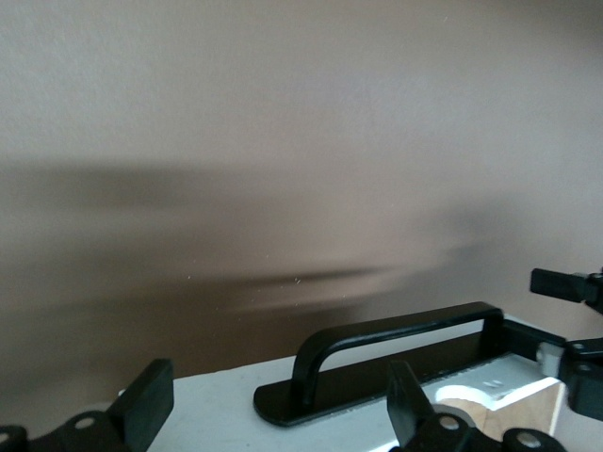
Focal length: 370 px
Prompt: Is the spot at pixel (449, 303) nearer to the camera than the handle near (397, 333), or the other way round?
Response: That would be the handle near (397, 333).

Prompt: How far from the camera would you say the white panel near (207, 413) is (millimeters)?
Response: Maybe 169 millimeters.

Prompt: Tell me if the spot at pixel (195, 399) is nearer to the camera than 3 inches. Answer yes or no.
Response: No

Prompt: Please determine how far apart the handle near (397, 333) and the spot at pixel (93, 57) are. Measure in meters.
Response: 0.249 meters

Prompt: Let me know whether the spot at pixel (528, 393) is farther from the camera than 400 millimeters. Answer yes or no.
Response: No

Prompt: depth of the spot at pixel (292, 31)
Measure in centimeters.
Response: The spot at pixel (292, 31) sits about 29.0 centimeters away.

